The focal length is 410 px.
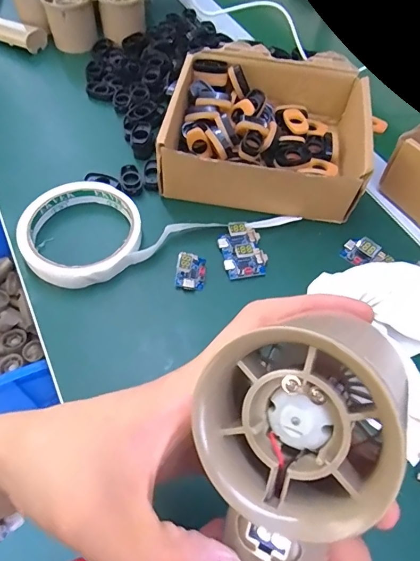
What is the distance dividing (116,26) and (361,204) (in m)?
0.347

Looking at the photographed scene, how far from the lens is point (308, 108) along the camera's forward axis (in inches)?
16.19

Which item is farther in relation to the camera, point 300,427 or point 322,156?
point 322,156

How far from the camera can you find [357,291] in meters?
0.294

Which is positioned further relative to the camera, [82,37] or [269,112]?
[82,37]

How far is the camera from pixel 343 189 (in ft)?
1.054

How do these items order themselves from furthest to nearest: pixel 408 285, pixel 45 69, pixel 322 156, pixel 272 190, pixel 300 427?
pixel 45 69, pixel 322 156, pixel 272 190, pixel 408 285, pixel 300 427

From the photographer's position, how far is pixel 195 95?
1.260 ft

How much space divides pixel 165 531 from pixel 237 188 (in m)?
0.260

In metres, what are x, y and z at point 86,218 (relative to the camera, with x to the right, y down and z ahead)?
(-0.106, -0.053, 0.358)

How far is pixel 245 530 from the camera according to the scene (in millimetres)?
134

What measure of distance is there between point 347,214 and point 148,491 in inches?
11.01

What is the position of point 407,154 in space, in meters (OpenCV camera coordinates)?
(0.159, -0.101, 0.332)

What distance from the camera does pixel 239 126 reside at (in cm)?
37.0

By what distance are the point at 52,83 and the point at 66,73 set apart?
23 millimetres

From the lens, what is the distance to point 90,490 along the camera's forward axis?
0.133 m

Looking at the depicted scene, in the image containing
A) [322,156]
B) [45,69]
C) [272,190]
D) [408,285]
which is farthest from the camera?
[45,69]

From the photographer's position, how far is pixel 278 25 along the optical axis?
1.570 feet

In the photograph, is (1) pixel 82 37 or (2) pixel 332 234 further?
(1) pixel 82 37

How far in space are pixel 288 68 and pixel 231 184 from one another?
0.147 meters

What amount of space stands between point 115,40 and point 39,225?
11.14 inches

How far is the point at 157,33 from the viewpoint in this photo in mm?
484

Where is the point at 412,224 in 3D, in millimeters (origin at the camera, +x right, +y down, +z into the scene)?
(173, -48, 353)
